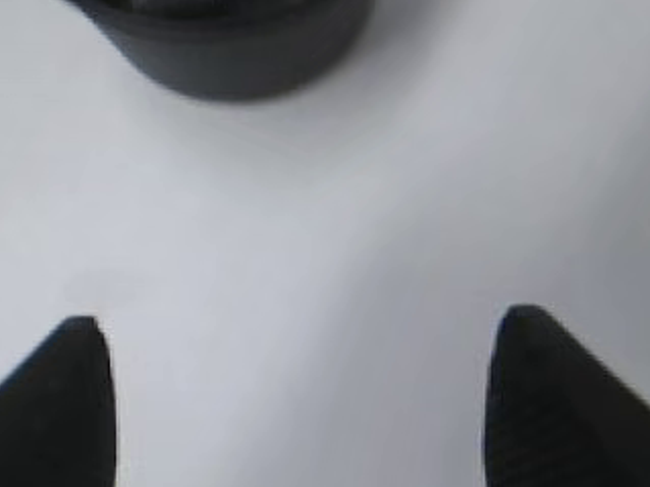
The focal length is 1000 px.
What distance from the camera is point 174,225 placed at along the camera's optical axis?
0.880ft

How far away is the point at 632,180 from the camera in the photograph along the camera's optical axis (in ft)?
0.884

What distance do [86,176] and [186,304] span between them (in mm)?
44

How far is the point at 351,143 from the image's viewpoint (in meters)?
0.269

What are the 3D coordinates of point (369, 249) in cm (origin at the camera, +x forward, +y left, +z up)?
(26.9, -1.2, -0.2)

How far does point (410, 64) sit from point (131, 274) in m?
0.094

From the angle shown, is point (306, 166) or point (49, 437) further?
point (306, 166)

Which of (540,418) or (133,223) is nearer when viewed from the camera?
(540,418)

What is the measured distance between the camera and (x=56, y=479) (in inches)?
3.84

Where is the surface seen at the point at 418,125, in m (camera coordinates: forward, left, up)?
(0.269, -0.025, 0.032)

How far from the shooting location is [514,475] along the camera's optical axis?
0.112m

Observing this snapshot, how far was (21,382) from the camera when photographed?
0.329ft

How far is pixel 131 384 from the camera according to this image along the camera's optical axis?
0.878ft

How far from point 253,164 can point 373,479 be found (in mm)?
90

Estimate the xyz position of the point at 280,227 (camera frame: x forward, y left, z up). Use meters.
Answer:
(0.269, 0.012, 0.004)

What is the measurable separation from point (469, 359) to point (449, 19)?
3.63 inches

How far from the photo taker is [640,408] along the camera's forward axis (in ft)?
0.315

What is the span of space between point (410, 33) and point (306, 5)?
7.6 centimetres

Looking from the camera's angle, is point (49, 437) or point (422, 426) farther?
point (422, 426)

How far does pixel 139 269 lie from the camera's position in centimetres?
26.8

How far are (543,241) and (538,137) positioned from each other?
2.8 cm
